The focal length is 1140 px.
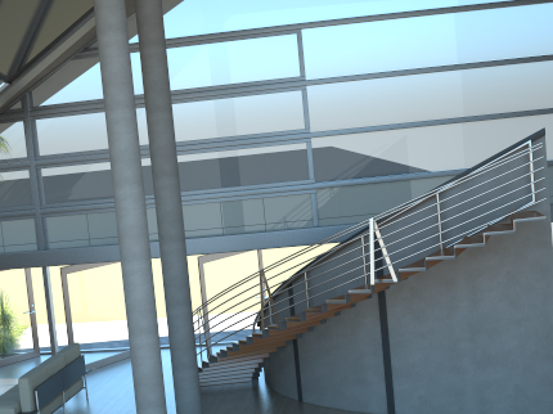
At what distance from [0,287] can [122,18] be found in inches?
378

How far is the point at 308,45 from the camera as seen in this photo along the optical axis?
65.0 feet

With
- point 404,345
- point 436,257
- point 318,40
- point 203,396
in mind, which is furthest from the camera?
point 318,40

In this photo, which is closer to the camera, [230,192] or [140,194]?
[140,194]

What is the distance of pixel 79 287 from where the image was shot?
801 inches

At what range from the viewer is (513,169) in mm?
13304

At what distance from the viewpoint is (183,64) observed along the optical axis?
65.5ft

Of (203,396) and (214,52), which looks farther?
(214,52)

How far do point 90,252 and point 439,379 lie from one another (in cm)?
754

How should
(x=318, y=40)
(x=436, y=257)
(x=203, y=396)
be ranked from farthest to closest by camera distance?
(x=318, y=40)
(x=203, y=396)
(x=436, y=257)

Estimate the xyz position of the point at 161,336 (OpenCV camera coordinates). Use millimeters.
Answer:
(-2379, 2676, 23431)

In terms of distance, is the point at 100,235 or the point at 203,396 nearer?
the point at 203,396

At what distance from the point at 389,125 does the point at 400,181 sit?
39.2 inches

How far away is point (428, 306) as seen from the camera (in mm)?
15019

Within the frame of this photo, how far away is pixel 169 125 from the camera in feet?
52.7

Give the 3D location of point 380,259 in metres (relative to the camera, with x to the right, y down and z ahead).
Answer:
(1.23, 0.63, 13.86)

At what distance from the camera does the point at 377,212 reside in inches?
787

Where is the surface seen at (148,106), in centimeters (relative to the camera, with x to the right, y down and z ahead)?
(-180, -142, 1602)

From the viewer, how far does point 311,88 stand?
19.9m

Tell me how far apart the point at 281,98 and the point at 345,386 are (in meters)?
5.99

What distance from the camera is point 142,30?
52.3 feet

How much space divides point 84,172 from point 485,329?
852 cm

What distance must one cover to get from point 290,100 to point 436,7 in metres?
2.92
